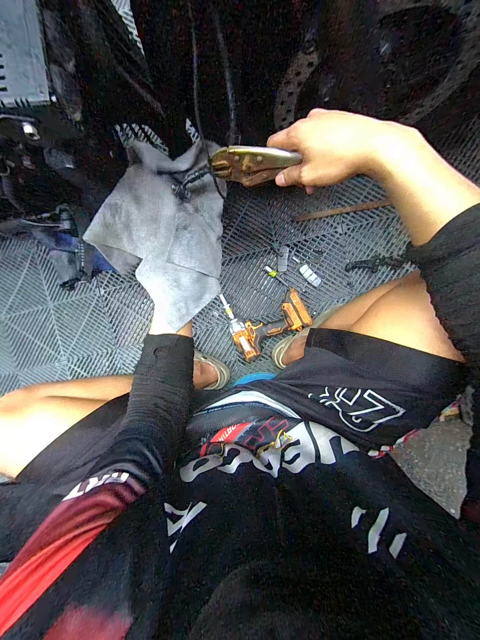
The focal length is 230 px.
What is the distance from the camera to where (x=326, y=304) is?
0.682m

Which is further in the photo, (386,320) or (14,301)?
(14,301)

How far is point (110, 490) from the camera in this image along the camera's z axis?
219 millimetres

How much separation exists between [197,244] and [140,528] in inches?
13.98

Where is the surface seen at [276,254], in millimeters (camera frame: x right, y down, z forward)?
(109, -196, 683)

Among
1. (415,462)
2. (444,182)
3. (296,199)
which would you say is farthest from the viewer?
(296,199)

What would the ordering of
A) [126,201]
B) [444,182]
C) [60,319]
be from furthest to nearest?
[60,319], [126,201], [444,182]

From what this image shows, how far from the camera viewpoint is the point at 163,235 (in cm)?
35.6

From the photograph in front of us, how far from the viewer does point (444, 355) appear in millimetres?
259

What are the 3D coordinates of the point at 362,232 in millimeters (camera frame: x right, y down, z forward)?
(351, -252, 656)

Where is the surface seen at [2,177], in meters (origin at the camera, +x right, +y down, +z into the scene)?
(-0.360, -0.216, 0.347)

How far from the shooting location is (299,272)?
679 millimetres

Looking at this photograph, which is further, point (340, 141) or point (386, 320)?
point (386, 320)

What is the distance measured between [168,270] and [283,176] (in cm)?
21.8

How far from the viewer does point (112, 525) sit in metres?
0.192

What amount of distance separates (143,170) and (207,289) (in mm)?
210

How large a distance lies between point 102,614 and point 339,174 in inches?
16.35

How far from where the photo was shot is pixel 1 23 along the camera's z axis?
140 millimetres

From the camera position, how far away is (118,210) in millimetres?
366

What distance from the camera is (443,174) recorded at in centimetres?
21.1

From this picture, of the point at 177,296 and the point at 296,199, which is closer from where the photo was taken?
the point at 177,296

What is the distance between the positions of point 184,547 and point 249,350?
1.576 feet

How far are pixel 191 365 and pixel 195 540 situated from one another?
23.5 cm
